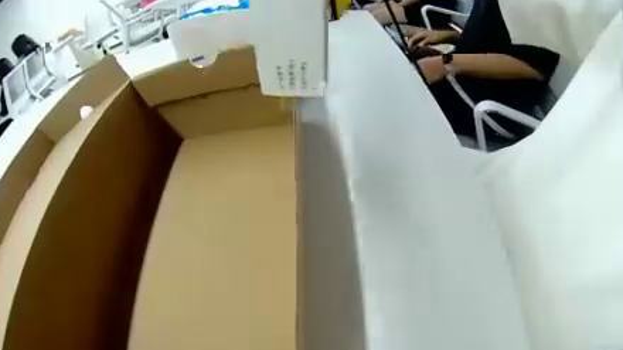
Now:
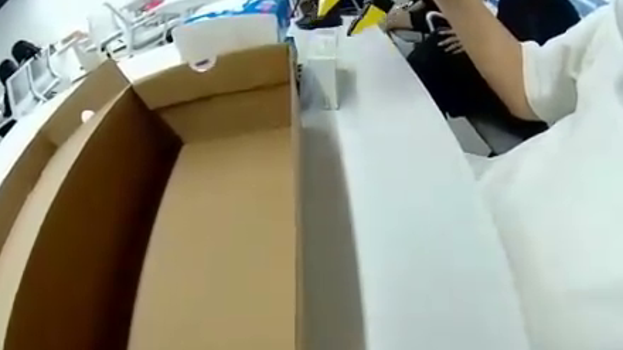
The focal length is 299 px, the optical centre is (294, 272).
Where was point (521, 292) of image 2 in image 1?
[522, 290]
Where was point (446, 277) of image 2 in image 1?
[446, 274]
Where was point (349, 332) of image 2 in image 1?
[348, 330]
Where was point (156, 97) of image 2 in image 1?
[155, 93]
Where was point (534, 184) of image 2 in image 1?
[535, 181]
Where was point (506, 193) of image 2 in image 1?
[506, 189]
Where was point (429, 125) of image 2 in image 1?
[429, 120]
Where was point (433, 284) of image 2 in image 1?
[434, 281]
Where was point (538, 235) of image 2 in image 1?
[539, 232]
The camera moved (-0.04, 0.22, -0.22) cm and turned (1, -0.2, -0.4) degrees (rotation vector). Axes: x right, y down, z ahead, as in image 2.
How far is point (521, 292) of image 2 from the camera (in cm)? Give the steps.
Same point in image 1: (522, 290)
Lens distortion: too large to triangulate
Depth ≈ 17.3 cm
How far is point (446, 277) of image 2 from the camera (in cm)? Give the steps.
Same point in image 1: (446, 274)
Lens distortion: too large to triangulate
Depth ≈ 18.8 cm
